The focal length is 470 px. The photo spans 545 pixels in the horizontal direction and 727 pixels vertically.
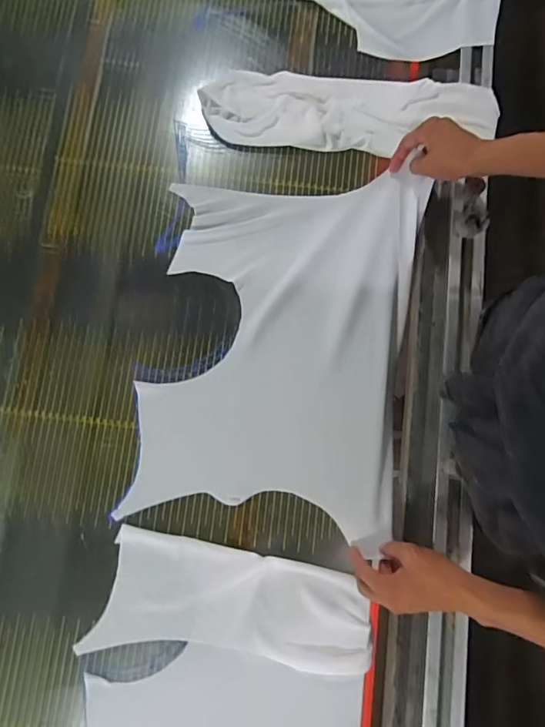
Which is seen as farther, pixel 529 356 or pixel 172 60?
pixel 172 60

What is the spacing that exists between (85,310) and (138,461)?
0.235m

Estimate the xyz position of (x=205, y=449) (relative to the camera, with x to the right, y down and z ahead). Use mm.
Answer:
(-95, 121, 666)

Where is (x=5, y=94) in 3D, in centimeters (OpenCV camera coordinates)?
(-45.1, -45.5, 79.7)

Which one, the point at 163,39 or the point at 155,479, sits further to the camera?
the point at 163,39

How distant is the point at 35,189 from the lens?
2.435 feet

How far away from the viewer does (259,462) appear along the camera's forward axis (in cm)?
66.5

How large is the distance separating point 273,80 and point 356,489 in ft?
2.090

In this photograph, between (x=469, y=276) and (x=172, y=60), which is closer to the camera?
(x=469, y=276)

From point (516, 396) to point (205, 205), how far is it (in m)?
0.526

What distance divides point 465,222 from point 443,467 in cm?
34.7

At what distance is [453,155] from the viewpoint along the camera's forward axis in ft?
1.985

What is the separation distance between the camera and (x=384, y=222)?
697mm

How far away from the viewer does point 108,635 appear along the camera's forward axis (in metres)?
0.620

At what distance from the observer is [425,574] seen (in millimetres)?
529

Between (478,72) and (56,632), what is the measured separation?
106.3 cm

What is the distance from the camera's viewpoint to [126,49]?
2.557ft

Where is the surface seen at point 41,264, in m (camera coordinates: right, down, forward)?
(-0.351, -0.151, 0.718)

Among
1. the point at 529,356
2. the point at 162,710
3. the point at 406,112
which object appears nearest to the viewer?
the point at 529,356

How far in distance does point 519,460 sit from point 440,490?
0.251m

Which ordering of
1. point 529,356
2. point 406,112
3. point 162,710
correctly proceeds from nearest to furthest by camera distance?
point 529,356, point 162,710, point 406,112

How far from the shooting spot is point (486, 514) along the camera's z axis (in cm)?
52.3

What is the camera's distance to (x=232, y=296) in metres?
0.697
